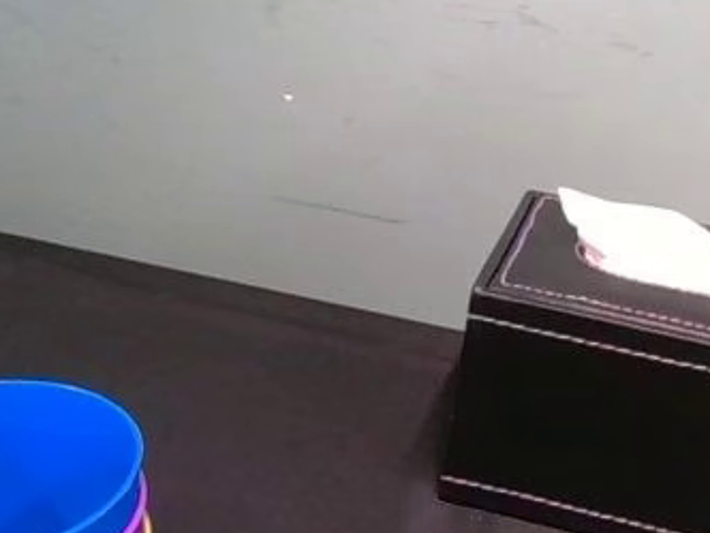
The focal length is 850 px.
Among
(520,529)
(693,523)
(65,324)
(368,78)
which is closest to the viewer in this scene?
(693,523)

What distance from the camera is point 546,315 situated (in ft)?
0.949

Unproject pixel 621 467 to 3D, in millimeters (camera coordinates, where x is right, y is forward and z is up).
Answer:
(100, 302, -75)

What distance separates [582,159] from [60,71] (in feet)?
1.516

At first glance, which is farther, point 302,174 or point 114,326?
point 302,174

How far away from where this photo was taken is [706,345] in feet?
0.897

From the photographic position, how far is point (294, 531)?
0.314 meters

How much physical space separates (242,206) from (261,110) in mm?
90

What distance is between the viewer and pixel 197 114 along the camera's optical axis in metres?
0.772

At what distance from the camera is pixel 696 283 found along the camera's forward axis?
0.316 meters

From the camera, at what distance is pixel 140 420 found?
374mm

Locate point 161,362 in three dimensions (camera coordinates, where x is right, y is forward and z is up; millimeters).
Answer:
(-92, 418, -47)

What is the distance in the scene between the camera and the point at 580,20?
63.5 centimetres

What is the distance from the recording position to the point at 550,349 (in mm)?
294

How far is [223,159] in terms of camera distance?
779 millimetres

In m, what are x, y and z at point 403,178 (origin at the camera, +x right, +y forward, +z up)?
(0.042, 0.728, 0.073)

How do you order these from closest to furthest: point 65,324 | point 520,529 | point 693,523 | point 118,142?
point 693,523
point 520,529
point 65,324
point 118,142

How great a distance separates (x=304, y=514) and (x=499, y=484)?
77 millimetres

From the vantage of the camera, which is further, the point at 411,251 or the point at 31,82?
the point at 31,82

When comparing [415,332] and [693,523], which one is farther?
[415,332]

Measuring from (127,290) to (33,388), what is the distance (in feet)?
0.929

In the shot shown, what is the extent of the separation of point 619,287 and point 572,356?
0.121 feet

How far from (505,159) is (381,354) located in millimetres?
305
